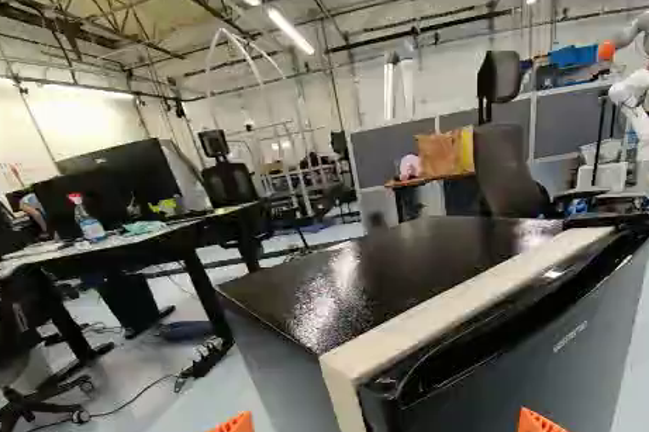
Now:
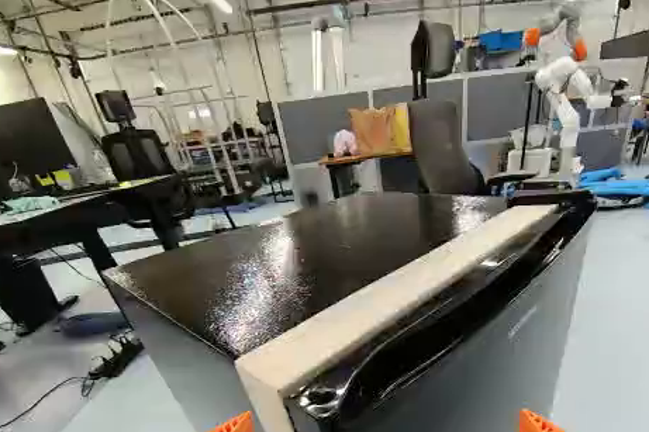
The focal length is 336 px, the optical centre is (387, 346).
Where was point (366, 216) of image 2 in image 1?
[428, 239]
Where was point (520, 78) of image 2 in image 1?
[592, 93]
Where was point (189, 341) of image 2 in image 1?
[281, 343]
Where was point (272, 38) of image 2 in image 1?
[347, 73]
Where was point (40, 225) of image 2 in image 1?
[150, 246]
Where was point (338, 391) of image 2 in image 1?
[398, 382]
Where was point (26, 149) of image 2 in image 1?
[141, 181]
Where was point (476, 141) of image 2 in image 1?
[544, 158]
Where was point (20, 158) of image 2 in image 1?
[136, 188]
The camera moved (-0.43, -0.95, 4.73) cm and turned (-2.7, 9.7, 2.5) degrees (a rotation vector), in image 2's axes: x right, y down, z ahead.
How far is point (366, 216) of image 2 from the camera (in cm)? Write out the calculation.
Match in image 1: (428, 239)
Lens distortion: small
Corrected for the turn = (428, 239) rotated by (2.7, -9.7, -2.5) degrees = (366, 221)
Parallax in y = 221 - 216 = 5 px, too small to triangulate
Estimated depth ≈ 45.7 cm
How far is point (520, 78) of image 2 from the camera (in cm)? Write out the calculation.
Match in image 1: (592, 93)
Lens distortion: small
Corrected for the turn = (592, 93) rotated by (2.7, -9.7, -2.5) degrees = (516, 82)
Parallax in x = 516 - 520 = -4 px, too small to triangulate
Estimated depth ≈ 321.4 cm
